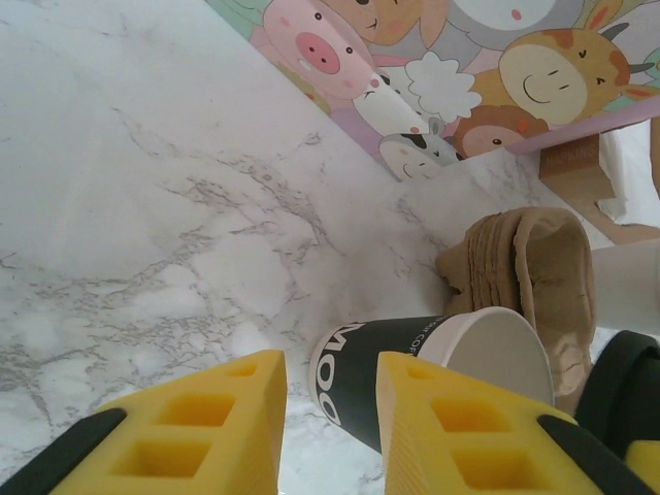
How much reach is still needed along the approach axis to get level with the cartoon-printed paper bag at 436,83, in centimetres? 15.8 cm.
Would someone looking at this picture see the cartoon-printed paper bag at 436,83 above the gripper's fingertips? Yes.
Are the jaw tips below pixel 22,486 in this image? No.
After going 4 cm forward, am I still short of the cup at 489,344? Yes.
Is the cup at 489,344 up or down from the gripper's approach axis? Down.
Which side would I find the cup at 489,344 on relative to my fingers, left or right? Right.
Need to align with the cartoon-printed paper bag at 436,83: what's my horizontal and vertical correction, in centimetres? 5.3 cm to the right / 4.5 cm up.
